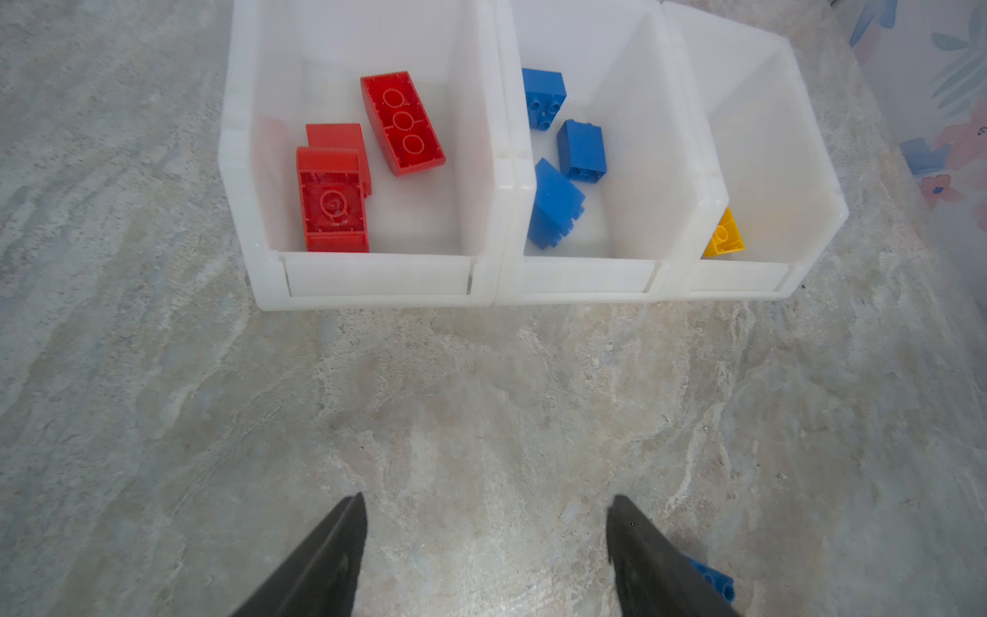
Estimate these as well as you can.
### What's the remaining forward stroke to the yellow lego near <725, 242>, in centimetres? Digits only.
21.4

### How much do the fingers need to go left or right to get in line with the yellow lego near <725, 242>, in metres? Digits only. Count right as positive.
+0.199

